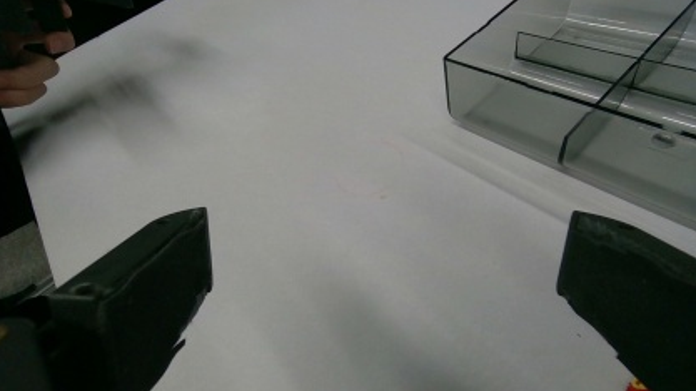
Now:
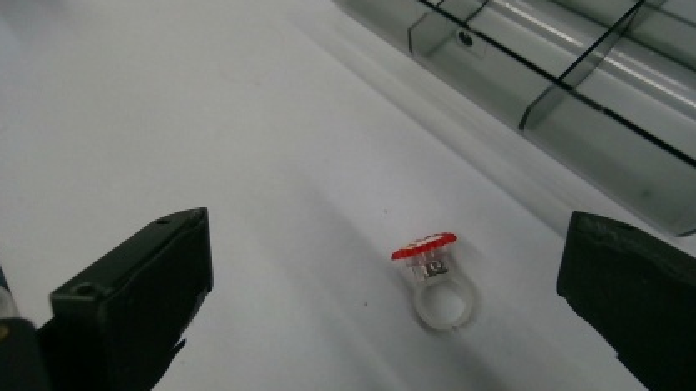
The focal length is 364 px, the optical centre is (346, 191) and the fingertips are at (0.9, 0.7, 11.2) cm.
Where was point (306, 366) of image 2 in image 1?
out of view
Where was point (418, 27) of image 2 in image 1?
[577, 130]
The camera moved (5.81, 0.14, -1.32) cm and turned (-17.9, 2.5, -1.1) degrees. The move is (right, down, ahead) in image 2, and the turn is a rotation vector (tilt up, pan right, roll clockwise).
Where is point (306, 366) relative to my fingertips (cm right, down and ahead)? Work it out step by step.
Match in image 1: out of view, so can't triangulate
Estimated depth ≈ 13.6 cm
Right of the camera = (x − centre x) × depth / focal length = (306 − 346) × 13.6 / 364 = -1.5 cm
Down from the camera = (y − centre y) × depth / focal length = (366 − 191) × 13.6 / 364 = 6.5 cm
Offset = (right, down, depth) − fingertips = (-1.5, 6.5, 13.6) − (0.9, 0.7, 11.2) = (-2.4, 5.8, 2.4) cm
Would the fingertips close on that exact spot? no
